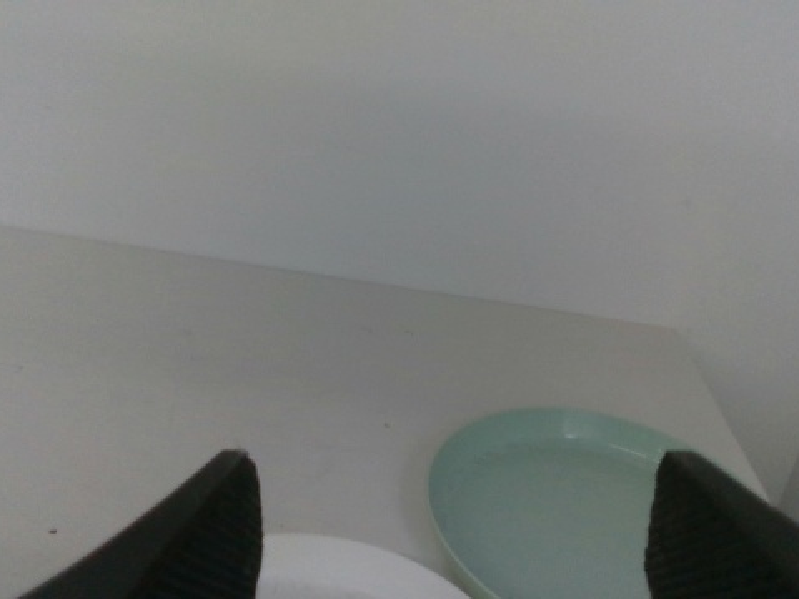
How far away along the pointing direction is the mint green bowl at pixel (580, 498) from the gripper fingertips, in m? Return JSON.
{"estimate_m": 0.257}
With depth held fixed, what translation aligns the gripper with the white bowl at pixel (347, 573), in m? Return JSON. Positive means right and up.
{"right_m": -0.037, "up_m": -0.151}
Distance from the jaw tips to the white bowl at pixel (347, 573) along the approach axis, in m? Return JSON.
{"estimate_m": 0.165}
